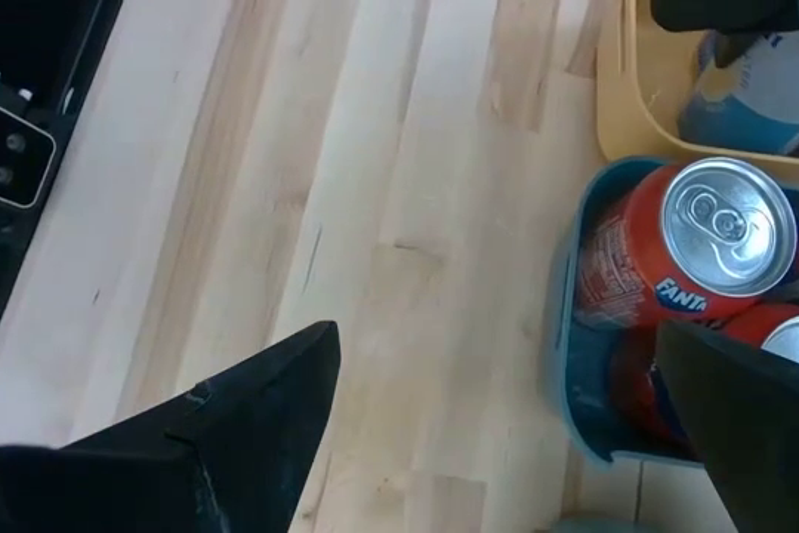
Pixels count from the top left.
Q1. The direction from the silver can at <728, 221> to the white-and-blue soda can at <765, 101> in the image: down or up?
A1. up

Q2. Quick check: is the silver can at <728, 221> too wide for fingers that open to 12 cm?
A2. No

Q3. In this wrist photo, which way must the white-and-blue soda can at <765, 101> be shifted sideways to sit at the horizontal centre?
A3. left

